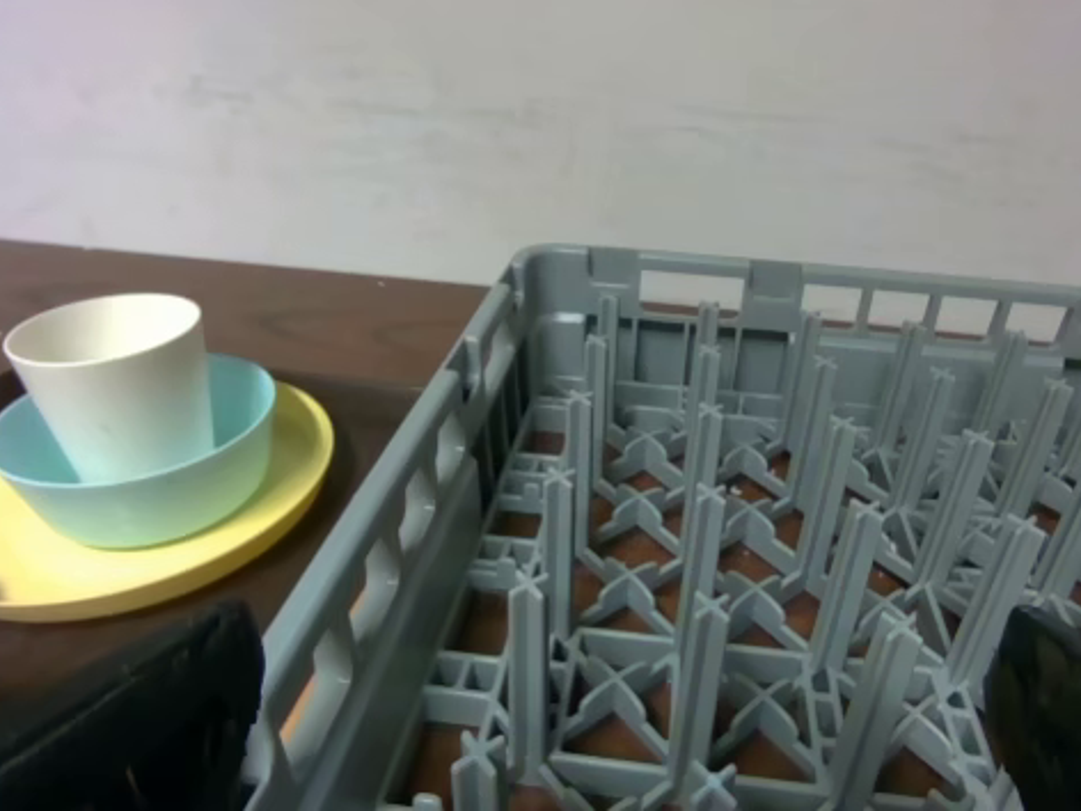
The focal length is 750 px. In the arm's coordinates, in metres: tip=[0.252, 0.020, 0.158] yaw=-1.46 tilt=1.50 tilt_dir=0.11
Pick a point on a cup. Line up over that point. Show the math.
Cup: at (145, 365)
Where the gripper would land: below the picture
Error right in the picture ≈ -0.200 m
Error up in the picture ≈ 0.211 m
Picture right, in the arm's axes = (cos(yaw), sin(yaw)) = (cos(-1.46), sin(-1.46)) = (0.111, -0.994)
Picture up, in the arm's axes = (-sin(yaw), cos(yaw)) = (0.994, 0.111)
Move = error right * picture right + error up * picture up = -0.200 * (0.111, -0.994) + 0.211 * (0.994, 0.111) = (0.188, 0.222) m
Goal = tip + move = (0.252, 0.020) + (0.188, 0.222) = (0.440, 0.242) m
Distance to move = sqrt(0.188^2 + 0.222^2) = 0.291 m
Lined up before moving (within 0.02 m)? 0.291 >= 0.02, so no
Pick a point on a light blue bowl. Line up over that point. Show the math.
Light blue bowl: at (145, 512)
Where the gripper would land: below the picture
Error right in the picture ≈ -0.203 m
Error up in the picture ≈ 0.187 m
Picture right, in the arm's axes = (cos(yaw), sin(yaw)) = (cos(-1.46), sin(-1.46)) = (0.111, -0.994)
Picture up, in the arm's axes = (-sin(yaw), cos(yaw)) = (0.994, 0.111)
Move = error right * picture right + error up * picture up = -0.203 * (0.111, -0.994) + 0.187 * (0.994, 0.111) = (0.163, 0.223) m
Goal = tip + move = (0.252, 0.020) + (0.163, 0.223) = (0.415, 0.243) m
Distance to move = sqrt(0.163^2 + 0.223^2) = 0.276 m
Lined up before moving (within 0.02 m)? 0.276 >= 0.02, so no
